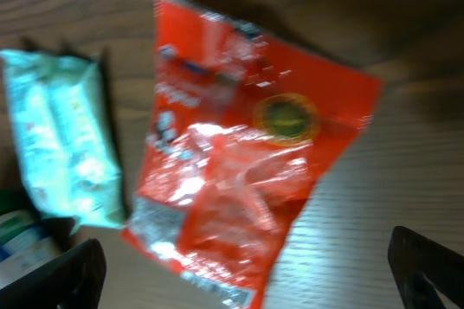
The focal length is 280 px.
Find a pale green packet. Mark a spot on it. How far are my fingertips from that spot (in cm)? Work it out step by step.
Where the fingertips would meet: at (239, 257), depth ≈ 9.5 cm
Pale green packet: at (66, 154), depth ≈ 19.6 cm
Forward = object depth − fingertip depth = 19.6 − 9.5 = 10.1 cm
Right of the fingertips ≈ -12.2 cm
Down from the fingertips ≈ -3.5 cm
Distance = √(forward² + right² + down²) = √(10.1² + (-12.2)² + (-3.5)²) = 16.2 cm
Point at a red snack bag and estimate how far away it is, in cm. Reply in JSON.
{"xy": [262, 109], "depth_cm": 13.4}
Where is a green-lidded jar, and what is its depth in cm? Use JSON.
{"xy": [10, 247], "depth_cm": 21.6}
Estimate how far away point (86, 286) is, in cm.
8.5
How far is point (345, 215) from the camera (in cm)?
16.1
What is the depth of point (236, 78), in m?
0.14
